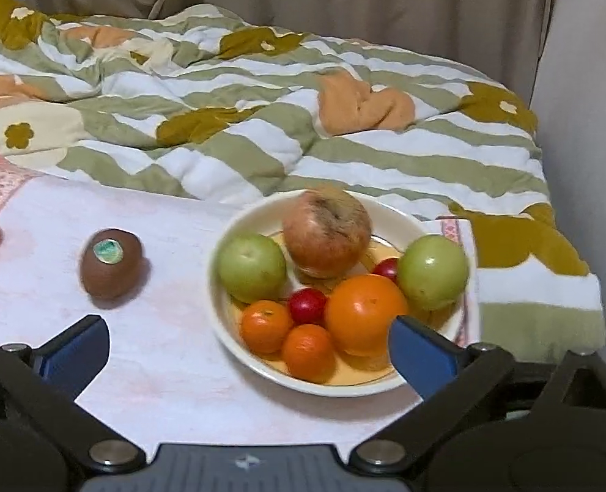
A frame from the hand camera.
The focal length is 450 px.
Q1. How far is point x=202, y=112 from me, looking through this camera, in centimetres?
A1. approx. 87.5 cm

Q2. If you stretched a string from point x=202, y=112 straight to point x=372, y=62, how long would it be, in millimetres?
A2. approx. 521 mm

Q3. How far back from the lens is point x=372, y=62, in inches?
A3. approx. 44.9 in

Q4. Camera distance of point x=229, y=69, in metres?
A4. approx. 1.026 m

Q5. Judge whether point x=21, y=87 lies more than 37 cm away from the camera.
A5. yep

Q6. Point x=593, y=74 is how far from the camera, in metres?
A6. approx. 0.843 m

